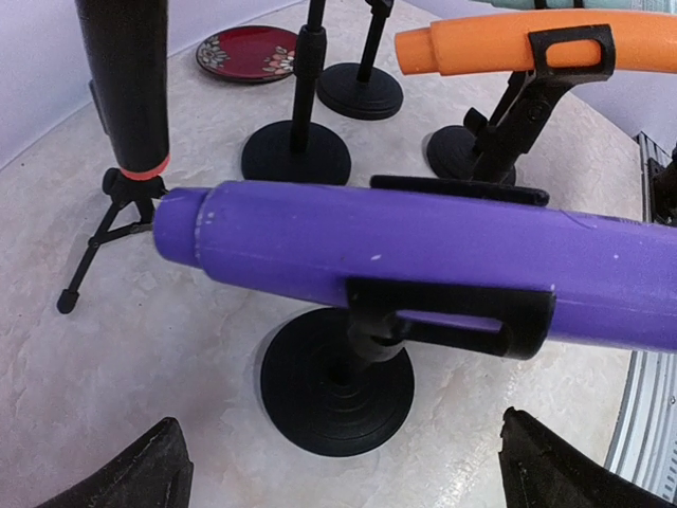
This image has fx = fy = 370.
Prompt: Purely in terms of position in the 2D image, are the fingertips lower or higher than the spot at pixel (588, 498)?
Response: The fingertips are higher in the 2D image.

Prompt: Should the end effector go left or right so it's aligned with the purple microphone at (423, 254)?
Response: That's right.

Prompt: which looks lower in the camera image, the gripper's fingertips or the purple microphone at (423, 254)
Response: The gripper's fingertips are lower in the camera image.

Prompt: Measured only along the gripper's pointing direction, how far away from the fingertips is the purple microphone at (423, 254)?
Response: Roughly 6 millimeters ahead of the tips.

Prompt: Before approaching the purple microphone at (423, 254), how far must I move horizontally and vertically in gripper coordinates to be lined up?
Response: Move the gripper 16 millimeters to the right and 54 millimeters up.

